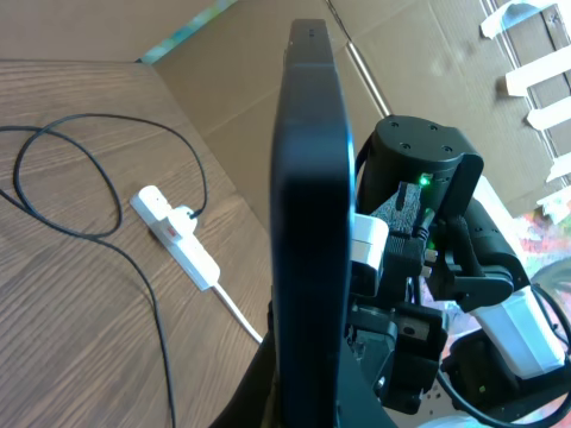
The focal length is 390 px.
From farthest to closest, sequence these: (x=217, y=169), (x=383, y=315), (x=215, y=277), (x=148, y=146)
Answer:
1. (x=217, y=169)
2. (x=148, y=146)
3. (x=215, y=277)
4. (x=383, y=315)

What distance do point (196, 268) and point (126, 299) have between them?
153 mm

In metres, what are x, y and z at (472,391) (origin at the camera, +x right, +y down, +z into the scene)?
(0.210, 0.200, 0.416)

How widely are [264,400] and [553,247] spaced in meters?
1.17

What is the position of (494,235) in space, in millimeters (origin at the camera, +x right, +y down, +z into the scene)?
(153, 16, 271)

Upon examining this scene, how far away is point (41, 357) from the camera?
42.3 centimetres

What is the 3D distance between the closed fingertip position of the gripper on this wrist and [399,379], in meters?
0.15

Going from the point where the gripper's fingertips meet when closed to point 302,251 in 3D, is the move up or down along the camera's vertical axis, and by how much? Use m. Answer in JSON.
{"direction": "up", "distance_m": 0.029}

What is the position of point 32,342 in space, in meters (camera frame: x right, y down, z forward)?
(-0.264, 0.136, 0.423)

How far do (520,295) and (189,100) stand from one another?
88.4 centimetres

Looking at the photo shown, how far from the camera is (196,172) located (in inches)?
35.84

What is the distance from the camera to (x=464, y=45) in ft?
2.78

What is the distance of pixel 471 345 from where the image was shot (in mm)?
441

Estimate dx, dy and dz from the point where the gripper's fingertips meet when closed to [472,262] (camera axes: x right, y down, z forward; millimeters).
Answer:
(125, 0, 167)

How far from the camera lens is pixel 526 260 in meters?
1.00

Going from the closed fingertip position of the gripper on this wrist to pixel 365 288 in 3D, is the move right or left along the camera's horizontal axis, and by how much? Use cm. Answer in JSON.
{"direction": "right", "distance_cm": 3.3}

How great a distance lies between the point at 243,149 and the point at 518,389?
80.0 centimetres

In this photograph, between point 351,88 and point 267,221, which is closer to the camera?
point 351,88

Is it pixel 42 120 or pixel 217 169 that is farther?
pixel 217 169

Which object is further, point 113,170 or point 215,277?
point 215,277

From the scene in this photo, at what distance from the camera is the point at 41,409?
399mm

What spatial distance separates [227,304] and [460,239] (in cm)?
56.2

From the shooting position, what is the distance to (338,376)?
0.07 metres

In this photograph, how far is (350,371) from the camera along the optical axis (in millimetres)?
72

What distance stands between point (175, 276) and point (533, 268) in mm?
926

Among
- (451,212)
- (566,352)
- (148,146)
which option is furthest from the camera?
(148,146)

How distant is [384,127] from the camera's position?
9.46 inches
